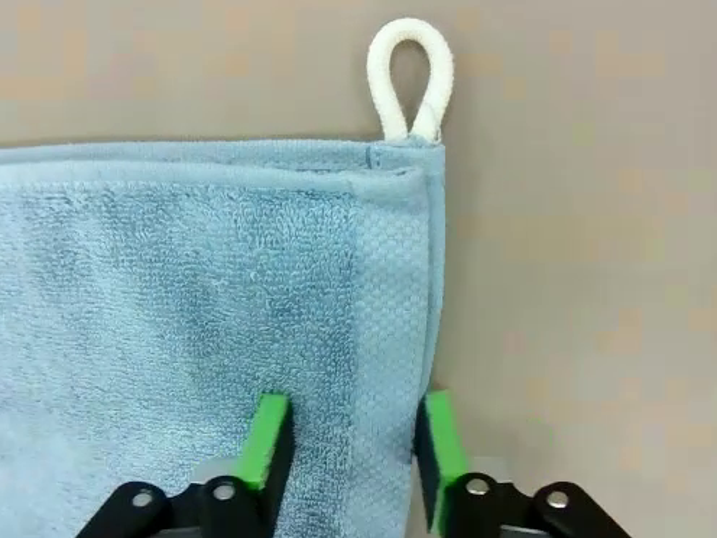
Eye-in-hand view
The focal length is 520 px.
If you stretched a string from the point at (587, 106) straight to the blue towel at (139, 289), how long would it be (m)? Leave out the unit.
0.129
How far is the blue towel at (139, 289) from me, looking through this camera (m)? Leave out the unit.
0.132
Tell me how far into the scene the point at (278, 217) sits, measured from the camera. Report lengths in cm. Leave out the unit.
12.3
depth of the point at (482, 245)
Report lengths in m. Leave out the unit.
0.137
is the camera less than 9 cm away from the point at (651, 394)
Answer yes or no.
No.
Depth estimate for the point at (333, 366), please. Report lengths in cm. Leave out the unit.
13.2
